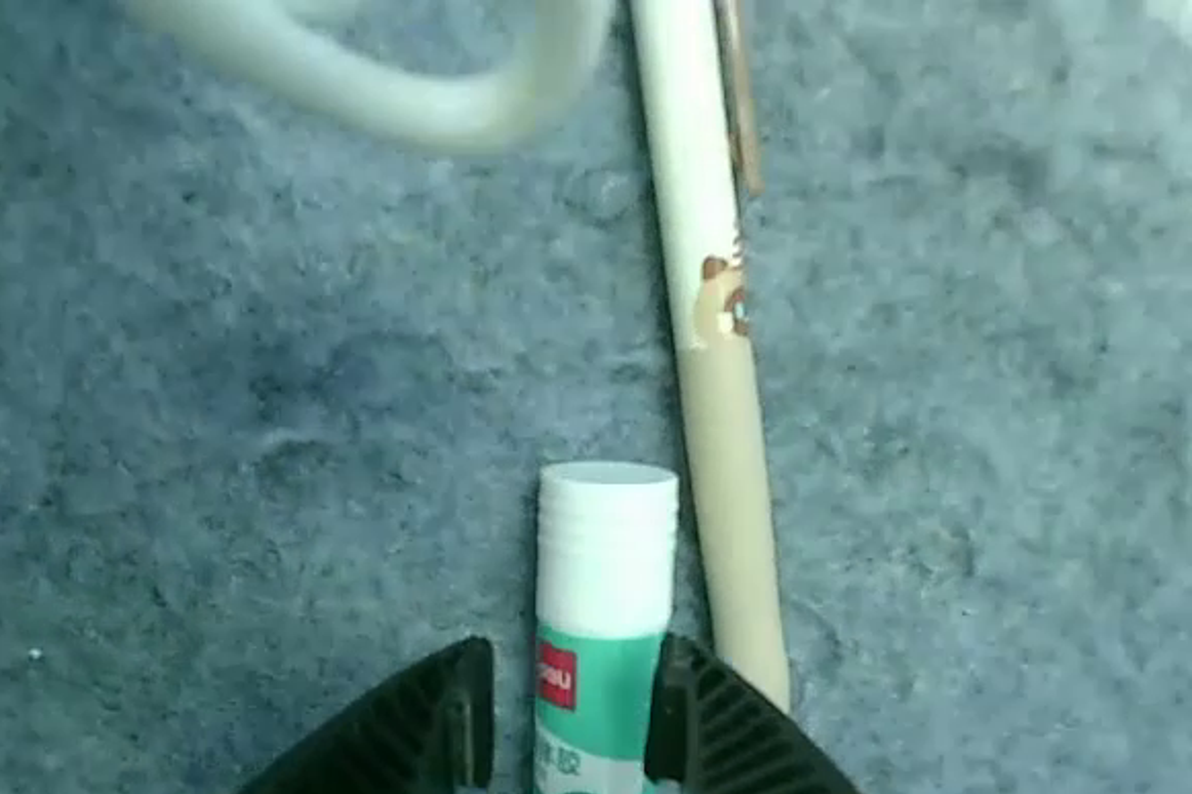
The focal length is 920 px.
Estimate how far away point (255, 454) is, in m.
0.144
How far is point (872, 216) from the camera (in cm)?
13.4
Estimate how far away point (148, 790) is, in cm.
15.5
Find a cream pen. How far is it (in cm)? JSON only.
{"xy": [721, 411], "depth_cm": 13.2}
